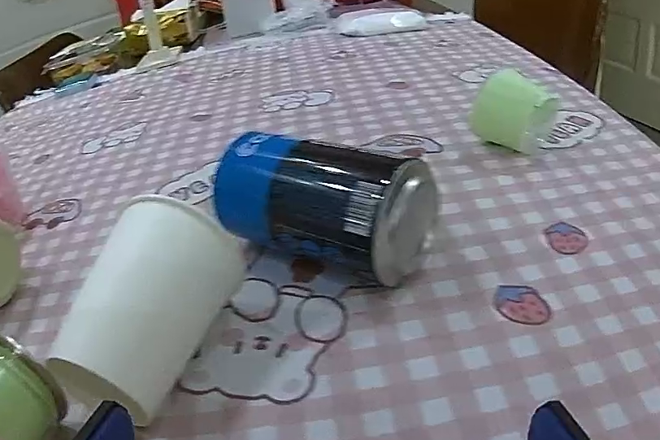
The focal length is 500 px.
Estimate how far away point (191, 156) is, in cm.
43.2
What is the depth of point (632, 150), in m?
0.348
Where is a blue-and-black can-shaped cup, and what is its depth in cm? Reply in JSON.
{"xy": [352, 208], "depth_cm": 22.8}
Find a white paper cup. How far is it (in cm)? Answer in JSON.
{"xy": [167, 270], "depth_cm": 20.5}
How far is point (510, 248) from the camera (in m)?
0.274
